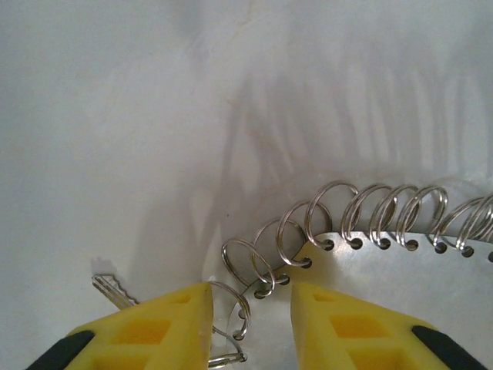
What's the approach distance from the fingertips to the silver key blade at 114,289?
1.7cm
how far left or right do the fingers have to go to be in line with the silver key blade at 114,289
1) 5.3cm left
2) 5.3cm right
1
